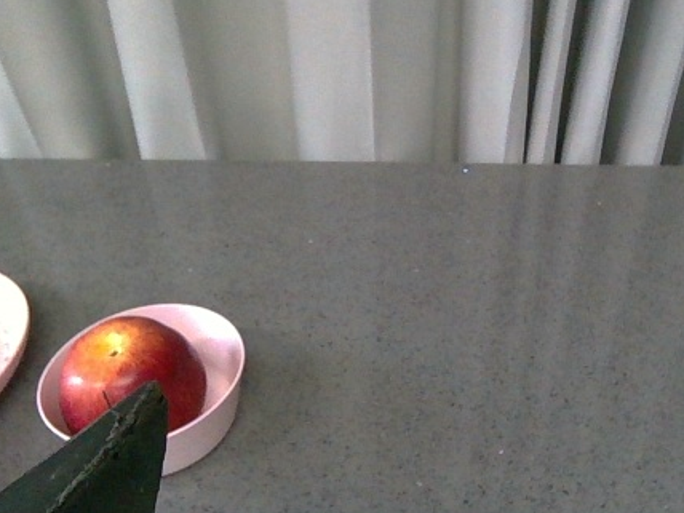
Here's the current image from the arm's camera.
Operator: State whether the apple @ (130, 352) appears left or right of the gripper.
Robot: Left
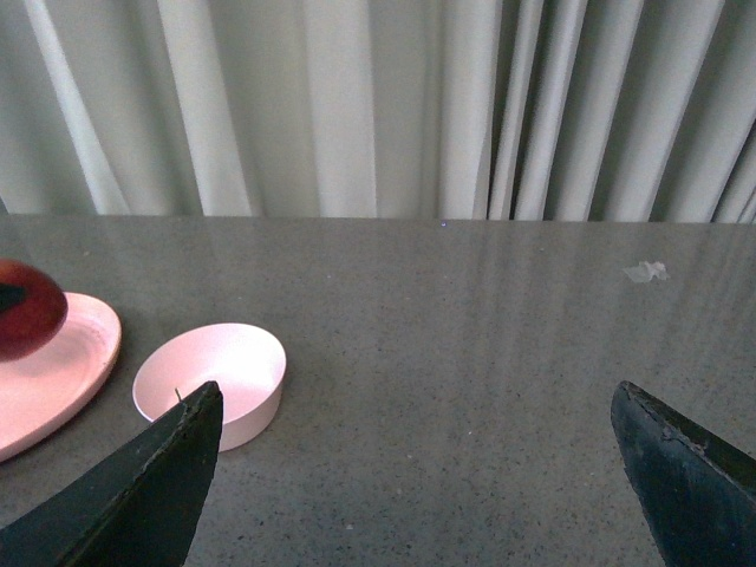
Operator: State whether the bowl @ (238, 354) appears left or right of the gripper.
Robot: Left
